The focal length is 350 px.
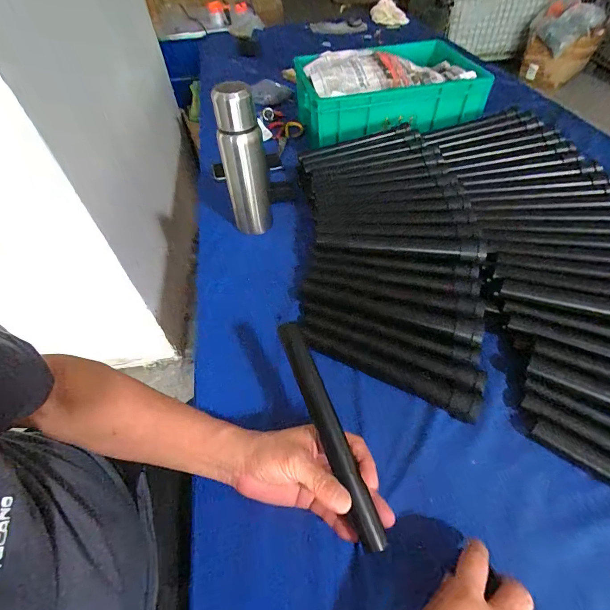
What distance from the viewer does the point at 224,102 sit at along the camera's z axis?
0.495m

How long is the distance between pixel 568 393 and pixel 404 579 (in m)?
0.275

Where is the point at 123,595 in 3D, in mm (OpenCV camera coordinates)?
(-161, 258, 309)

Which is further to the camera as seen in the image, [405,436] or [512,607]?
[405,436]

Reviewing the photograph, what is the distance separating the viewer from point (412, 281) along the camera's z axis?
0.502m

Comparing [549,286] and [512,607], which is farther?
[549,286]

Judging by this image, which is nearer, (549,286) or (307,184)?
(549,286)

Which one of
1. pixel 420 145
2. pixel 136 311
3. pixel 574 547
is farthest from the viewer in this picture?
pixel 136 311

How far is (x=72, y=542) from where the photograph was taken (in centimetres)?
29.0

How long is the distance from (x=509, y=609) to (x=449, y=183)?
569 mm

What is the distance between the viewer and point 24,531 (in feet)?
0.795

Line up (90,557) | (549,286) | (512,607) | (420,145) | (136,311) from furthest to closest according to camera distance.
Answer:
1. (136,311)
2. (420,145)
3. (549,286)
4. (90,557)
5. (512,607)

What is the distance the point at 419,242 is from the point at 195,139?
4.196 feet

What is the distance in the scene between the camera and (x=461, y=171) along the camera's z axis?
64.9 cm

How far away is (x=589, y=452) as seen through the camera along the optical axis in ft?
1.254

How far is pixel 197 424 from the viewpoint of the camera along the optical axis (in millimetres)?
361

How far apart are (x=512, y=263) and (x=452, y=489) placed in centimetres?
31.4

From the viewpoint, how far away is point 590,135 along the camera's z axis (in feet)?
2.684

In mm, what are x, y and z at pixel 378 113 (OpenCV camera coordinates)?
(161, -420, 761)

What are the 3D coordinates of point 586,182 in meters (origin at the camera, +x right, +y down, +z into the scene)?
(0.477, -0.208, 0.590)

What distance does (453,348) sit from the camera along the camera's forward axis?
446 mm

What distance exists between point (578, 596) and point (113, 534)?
1.411 ft

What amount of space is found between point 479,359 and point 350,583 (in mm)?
284
